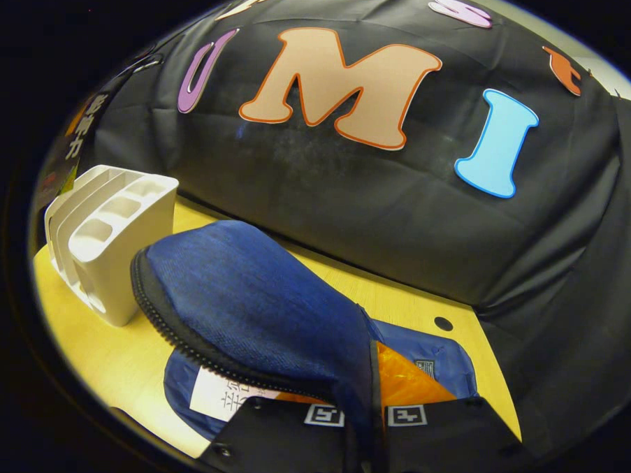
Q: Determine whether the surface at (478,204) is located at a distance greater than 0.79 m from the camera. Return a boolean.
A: False
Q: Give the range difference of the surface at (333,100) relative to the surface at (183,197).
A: -0.236 m
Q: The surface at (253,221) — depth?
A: 0.579 m
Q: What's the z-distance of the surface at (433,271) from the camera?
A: 0.497 m
